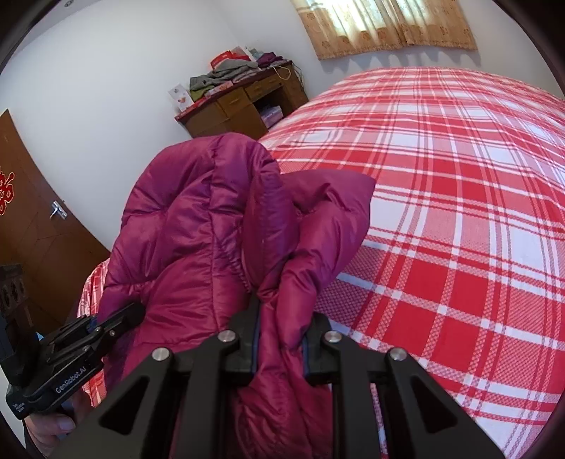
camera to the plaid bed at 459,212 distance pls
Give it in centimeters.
about 15.2 cm

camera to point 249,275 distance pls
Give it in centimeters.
about 11.8 cm

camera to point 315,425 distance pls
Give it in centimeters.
about 6.1 cm

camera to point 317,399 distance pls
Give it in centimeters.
about 6.6 cm

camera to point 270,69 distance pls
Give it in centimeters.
about 151.2 cm

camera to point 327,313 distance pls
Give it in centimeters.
about 15.7 cm

